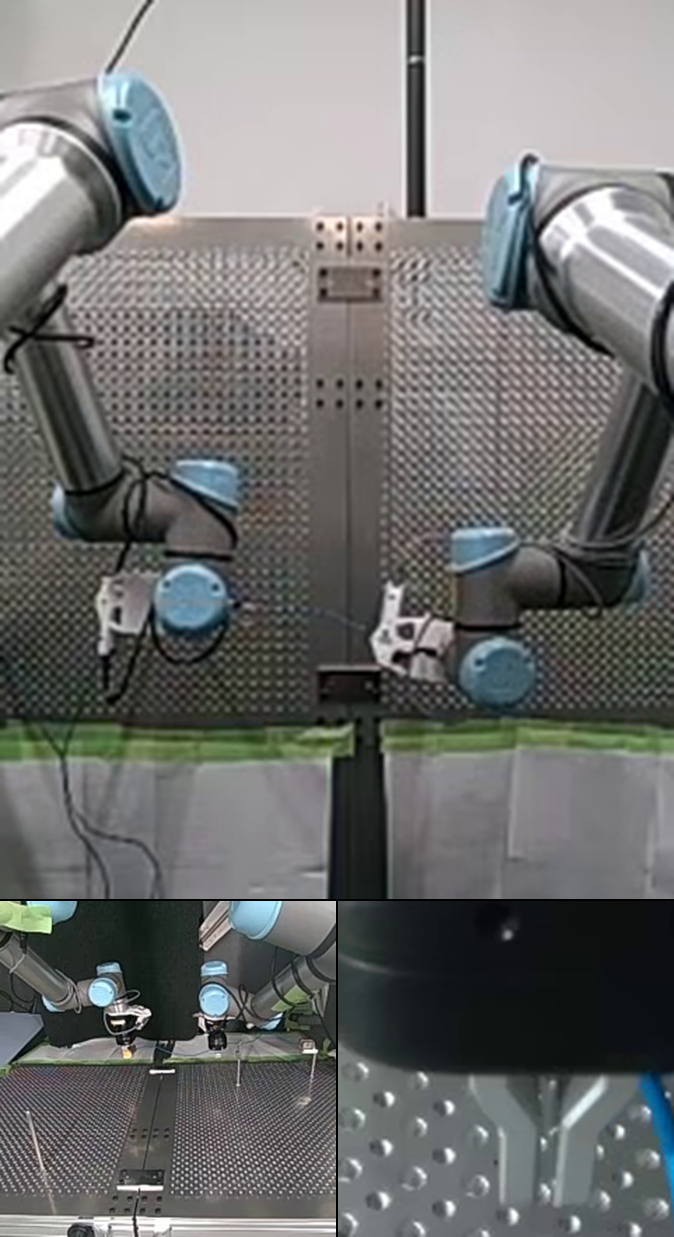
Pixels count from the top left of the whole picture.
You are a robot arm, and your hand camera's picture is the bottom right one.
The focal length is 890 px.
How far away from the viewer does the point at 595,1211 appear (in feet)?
0.917

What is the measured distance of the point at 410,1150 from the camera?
0.278m

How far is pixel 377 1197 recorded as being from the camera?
0.265 metres

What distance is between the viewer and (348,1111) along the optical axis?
11.13 inches

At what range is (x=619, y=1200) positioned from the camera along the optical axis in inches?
11.22

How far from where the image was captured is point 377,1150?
0.278 m

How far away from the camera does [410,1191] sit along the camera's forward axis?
267mm

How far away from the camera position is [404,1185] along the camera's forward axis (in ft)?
0.882
